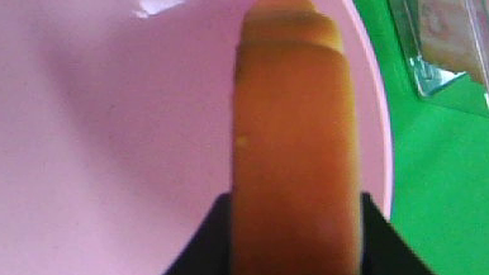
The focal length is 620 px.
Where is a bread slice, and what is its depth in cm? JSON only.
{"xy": [295, 260], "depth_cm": 8.3}
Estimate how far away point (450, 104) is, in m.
0.27
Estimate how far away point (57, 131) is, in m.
0.18
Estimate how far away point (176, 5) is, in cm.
19.7
